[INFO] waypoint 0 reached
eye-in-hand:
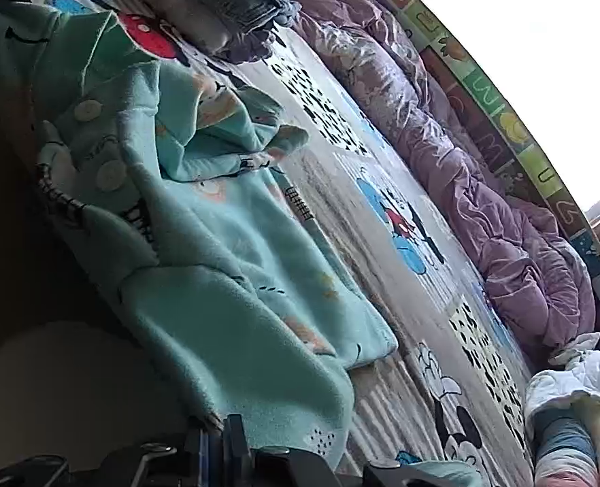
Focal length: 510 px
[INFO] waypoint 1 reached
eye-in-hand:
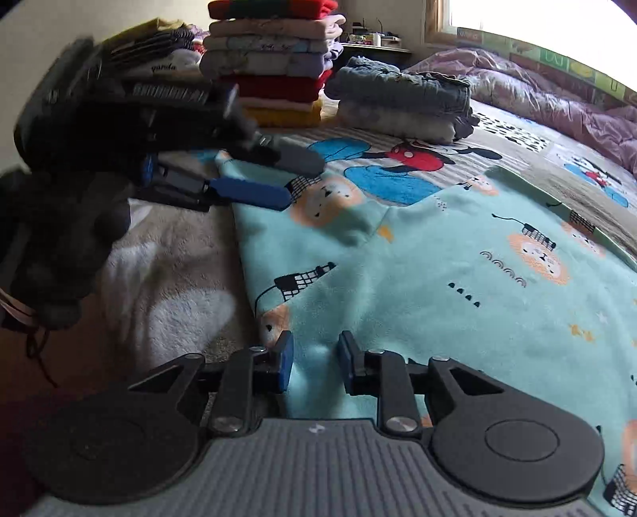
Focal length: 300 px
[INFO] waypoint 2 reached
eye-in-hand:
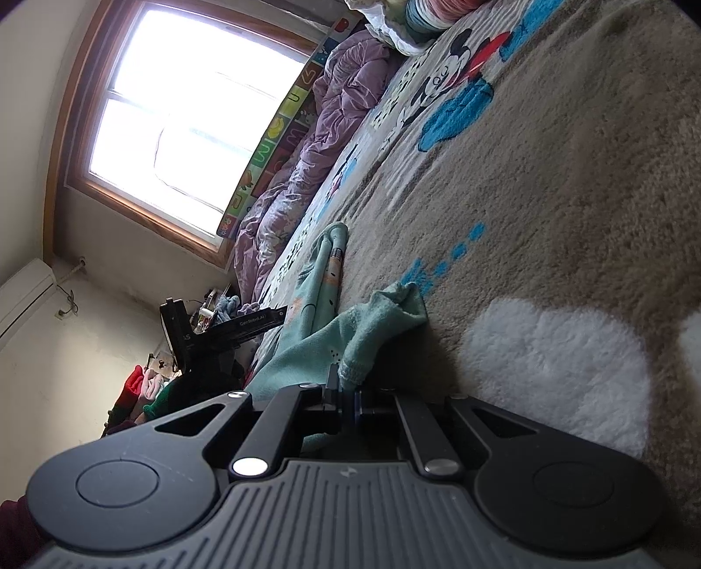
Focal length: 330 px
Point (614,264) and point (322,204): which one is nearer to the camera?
point (614,264)

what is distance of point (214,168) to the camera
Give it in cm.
177.6 centimeters

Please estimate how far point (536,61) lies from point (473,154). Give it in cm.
7.8 centimeters

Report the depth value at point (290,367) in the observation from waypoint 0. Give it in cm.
15.6 centimeters

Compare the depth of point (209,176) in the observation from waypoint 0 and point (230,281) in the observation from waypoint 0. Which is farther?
point (209,176) in the observation from waypoint 0

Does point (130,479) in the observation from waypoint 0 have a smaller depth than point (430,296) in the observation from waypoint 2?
yes

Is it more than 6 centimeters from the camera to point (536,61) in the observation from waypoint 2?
yes

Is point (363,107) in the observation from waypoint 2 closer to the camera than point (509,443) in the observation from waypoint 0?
no

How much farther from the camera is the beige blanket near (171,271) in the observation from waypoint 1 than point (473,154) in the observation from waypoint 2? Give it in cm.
3.7 centimeters

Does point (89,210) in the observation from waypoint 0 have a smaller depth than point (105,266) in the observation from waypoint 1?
yes

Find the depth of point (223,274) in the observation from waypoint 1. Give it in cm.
19.8 centimeters

